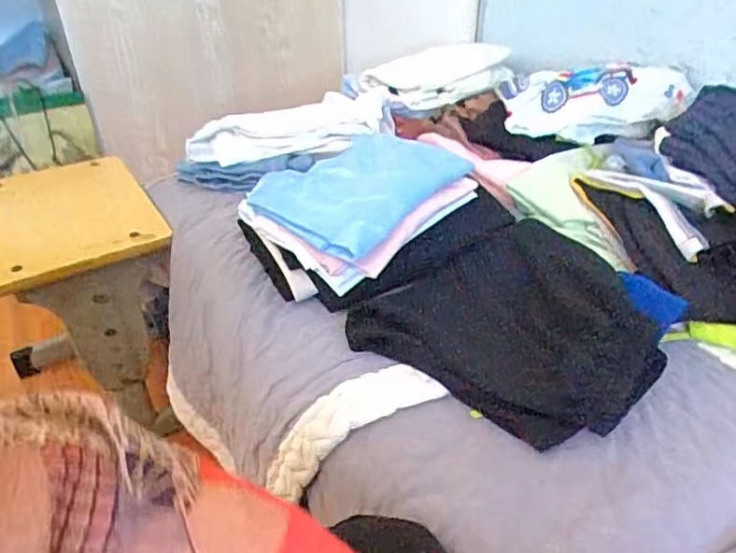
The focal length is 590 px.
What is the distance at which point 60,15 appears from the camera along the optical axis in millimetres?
1657

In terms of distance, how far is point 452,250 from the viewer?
594 millimetres

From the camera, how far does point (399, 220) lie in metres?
0.58

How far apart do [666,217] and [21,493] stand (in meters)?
0.62

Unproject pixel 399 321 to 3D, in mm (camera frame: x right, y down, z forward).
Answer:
(30, 43, 560)

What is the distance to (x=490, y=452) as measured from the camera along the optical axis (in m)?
0.47

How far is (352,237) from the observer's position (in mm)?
581

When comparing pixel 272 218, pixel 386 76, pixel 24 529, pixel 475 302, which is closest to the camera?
pixel 24 529

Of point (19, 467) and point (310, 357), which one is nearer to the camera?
point (19, 467)

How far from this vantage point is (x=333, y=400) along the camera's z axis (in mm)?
521

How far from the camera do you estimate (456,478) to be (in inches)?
17.94

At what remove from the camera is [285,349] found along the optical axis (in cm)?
59.6

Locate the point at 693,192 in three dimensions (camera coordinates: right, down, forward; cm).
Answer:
(35.2, -9.0, 64.0)

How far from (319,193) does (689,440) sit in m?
0.42

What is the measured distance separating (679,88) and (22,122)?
142.7 cm

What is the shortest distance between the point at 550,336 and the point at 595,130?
409mm

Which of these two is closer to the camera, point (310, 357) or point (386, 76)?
point (310, 357)

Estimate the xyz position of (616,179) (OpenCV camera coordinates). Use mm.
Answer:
(278, -108, 661)

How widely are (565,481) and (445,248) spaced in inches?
9.87

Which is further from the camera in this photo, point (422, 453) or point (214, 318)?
point (214, 318)

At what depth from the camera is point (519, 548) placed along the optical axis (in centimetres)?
40.5

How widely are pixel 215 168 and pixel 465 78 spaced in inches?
16.76

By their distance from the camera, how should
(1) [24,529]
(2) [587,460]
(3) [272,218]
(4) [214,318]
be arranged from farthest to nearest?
1. (4) [214,318]
2. (3) [272,218]
3. (2) [587,460]
4. (1) [24,529]
